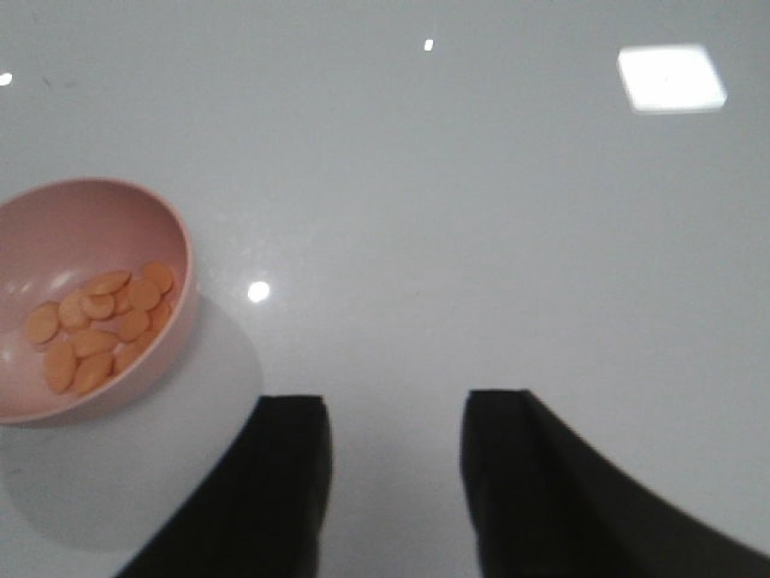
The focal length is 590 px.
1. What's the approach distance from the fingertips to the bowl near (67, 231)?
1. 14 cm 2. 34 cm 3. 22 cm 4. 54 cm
3
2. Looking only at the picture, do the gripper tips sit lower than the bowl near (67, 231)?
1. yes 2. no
1
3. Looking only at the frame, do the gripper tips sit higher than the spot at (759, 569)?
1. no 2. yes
2
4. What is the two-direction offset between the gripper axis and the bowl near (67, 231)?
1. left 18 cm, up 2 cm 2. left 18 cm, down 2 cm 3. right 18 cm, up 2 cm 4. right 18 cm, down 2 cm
2
